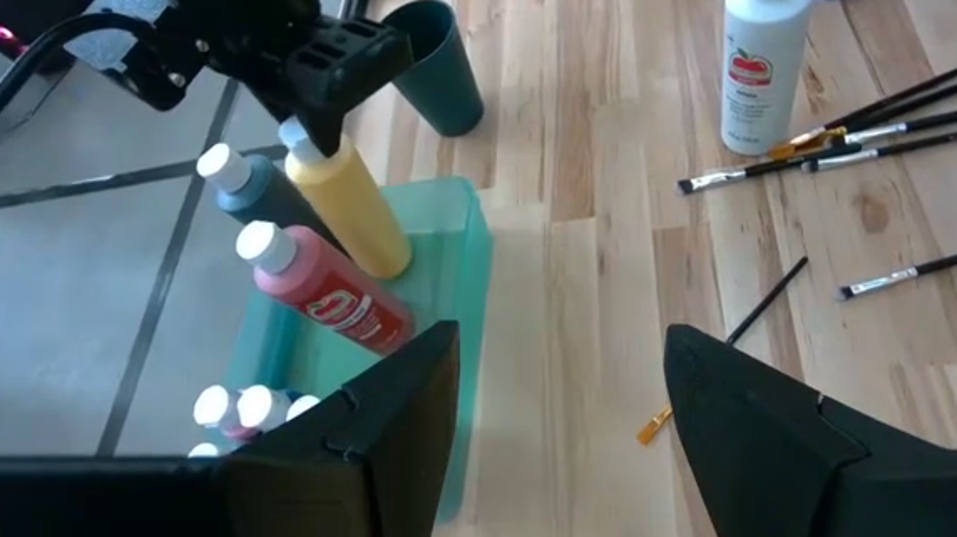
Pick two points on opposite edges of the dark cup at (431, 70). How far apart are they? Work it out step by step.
Real size ≈ 12.1 cm
Edge pixels: (411, 4), (452, 137)
Size in the image = √((452 − 411)² + (137 − 4)²) = 139 px
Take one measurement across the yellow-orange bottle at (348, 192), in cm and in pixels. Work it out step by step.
Real size ≈ 4.7 cm
Edge pixels: (320, 215), (371, 175)
Size in the image = √((371 − 320)² + (215 − 175)²) = 65 px
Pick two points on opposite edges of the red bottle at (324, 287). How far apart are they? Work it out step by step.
Real size ≈ 4.4 cm
Edge pixels: (310, 315), (342, 255)
Size in the image = √((342 − 310)² + (315 − 255)²) = 68 px
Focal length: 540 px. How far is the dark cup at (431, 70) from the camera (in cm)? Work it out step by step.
Depth = focal length × real size ÷ size in the image = 540 × 12.1 ÷ 139 = 47.0 cm
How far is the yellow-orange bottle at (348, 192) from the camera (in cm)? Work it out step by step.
Depth = focal length × real size ÷ size in the image = 540 × 4.7 ÷ 65 = 39.0 cm
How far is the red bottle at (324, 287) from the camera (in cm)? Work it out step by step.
Depth = focal length × real size ÷ size in the image = 540 × 4.4 ÷ 68 = 34.9 cm
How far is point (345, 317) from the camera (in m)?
0.372
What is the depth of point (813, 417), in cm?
6.8
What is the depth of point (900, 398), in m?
0.327
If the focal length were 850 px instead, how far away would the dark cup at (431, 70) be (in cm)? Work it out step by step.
Depth = focal length × real size ÷ size in the image = 850 × 12.1 ÷ 139 = 74.0 cm
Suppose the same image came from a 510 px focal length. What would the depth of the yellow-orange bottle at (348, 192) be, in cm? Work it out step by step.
Depth = focal length × real size ÷ size in the image = 510 × 4.7 ÷ 65 = 36.9 cm
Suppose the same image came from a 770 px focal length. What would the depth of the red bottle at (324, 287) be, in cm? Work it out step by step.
Depth = focal length × real size ÷ size in the image = 770 × 4.4 ÷ 68 = 49.8 cm
